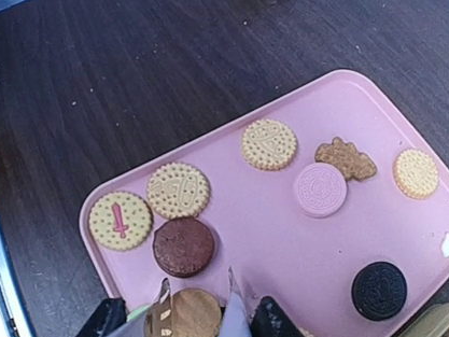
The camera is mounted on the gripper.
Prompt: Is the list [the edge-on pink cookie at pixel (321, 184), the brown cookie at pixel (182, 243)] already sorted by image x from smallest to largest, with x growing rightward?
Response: No

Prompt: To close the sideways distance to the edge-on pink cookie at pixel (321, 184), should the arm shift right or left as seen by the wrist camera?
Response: Right

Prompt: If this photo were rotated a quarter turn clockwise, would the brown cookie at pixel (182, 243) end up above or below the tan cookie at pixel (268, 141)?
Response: Above

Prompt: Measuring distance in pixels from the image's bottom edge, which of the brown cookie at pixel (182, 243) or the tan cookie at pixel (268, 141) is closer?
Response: The brown cookie

